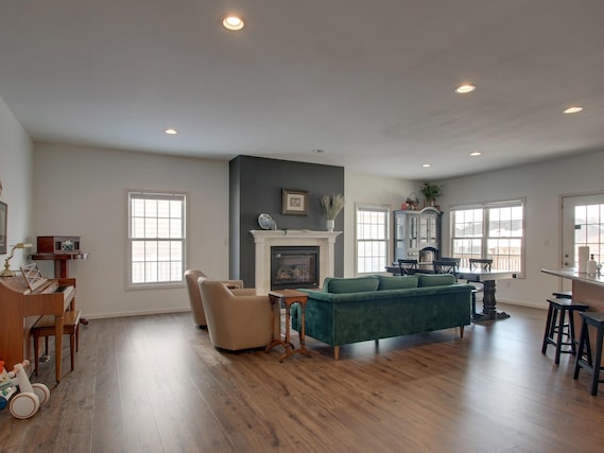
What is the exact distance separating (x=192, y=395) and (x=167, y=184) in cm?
442

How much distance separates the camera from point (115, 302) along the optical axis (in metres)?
6.44

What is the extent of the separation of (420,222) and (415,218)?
7.2 inches

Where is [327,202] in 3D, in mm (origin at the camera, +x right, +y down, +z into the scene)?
(493, -469, 7612)

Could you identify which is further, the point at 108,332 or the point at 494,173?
the point at 494,173

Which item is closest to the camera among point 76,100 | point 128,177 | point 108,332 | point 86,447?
point 86,447

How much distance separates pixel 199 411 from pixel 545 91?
4.21m

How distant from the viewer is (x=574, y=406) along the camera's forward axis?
299cm

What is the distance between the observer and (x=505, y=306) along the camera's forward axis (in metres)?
7.50

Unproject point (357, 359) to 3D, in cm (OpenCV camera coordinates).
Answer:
(59, 141, 419)

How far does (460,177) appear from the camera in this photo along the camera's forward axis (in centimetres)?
887

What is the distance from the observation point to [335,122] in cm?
493

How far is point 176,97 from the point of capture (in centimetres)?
408

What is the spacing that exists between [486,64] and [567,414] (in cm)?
277

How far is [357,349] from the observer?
4.55m

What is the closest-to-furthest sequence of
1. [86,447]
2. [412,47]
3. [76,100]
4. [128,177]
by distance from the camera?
[86,447], [412,47], [76,100], [128,177]

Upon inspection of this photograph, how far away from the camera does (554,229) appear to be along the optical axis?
7.05m

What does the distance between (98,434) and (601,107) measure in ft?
18.2

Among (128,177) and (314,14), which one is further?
(128,177)

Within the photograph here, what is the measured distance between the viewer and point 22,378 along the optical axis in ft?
9.89

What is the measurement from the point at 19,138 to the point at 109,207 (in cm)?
167

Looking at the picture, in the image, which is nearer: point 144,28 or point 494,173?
point 144,28

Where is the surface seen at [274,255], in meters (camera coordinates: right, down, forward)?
(-0.49, 0.51, 7.07)
